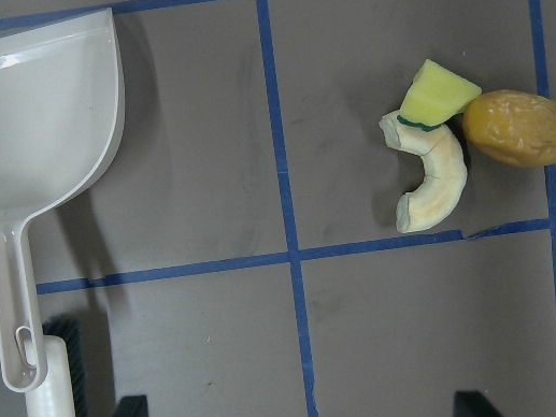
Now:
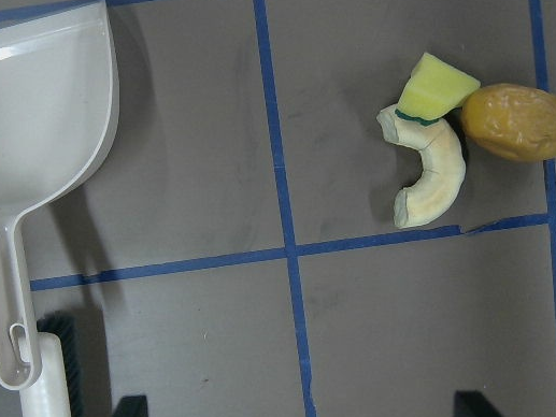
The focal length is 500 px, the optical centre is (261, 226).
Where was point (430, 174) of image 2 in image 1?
[432, 180]
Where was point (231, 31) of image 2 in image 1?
[235, 38]
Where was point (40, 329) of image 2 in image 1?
[46, 332]
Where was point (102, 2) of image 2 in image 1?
[108, 10]
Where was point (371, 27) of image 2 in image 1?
[373, 34]
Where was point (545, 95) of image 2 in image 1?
[546, 101]
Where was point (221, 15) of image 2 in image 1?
[225, 23]
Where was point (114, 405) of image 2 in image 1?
[115, 406]
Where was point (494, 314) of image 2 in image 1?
[495, 318]
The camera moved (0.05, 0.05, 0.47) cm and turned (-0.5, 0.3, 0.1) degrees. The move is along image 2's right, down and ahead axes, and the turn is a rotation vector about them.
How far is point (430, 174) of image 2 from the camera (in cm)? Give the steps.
In image 1: (432, 180)
Lens distortion: small
Without the rotation = (432, 180) rotated by (0.5, -0.3, -0.1) degrees = (429, 175)
Disparity in x = 429 - 430 = -1 px, too small to triangulate
Depth ≈ 42.2 cm
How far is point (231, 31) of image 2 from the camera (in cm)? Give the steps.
In image 1: (235, 38)
Lens distortion: small
Without the rotation = (235, 38) rotated by (0.5, -0.3, -0.1) degrees = (232, 33)
Disparity in y = 33 - 31 = 2 px, too small to triangulate
Depth ≈ 43.8 cm
